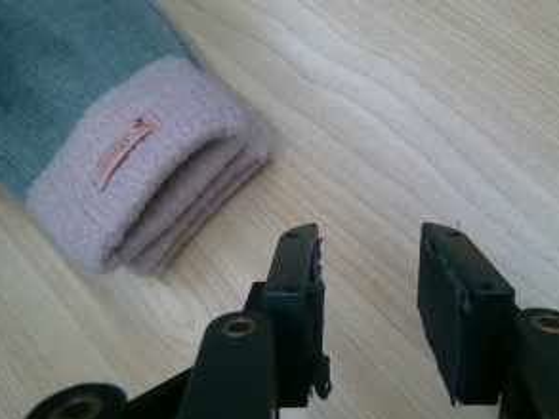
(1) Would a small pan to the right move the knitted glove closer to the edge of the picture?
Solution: yes
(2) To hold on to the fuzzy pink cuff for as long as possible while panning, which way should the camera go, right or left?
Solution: left
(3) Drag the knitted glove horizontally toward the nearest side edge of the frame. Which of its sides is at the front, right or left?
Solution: left
